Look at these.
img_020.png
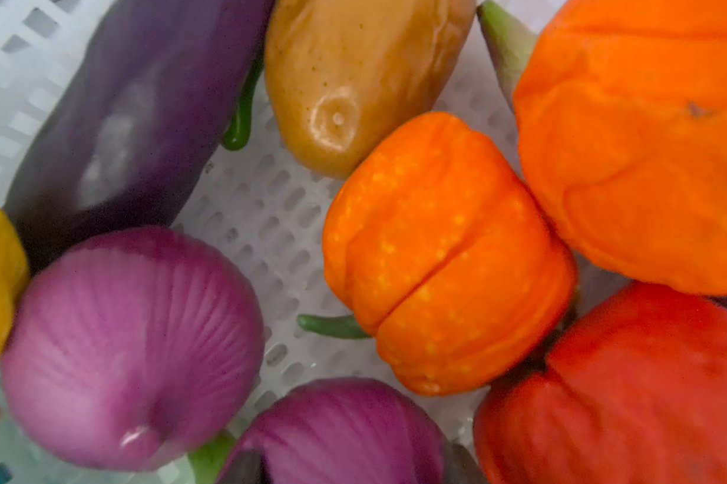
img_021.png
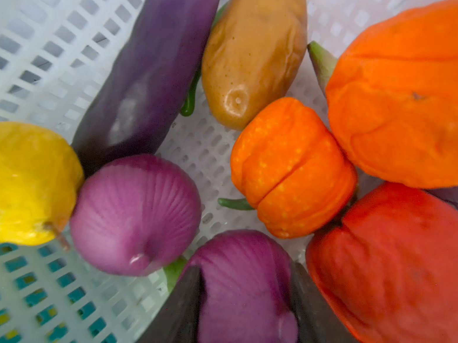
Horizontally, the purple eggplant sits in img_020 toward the left.
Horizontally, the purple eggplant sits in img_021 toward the left.
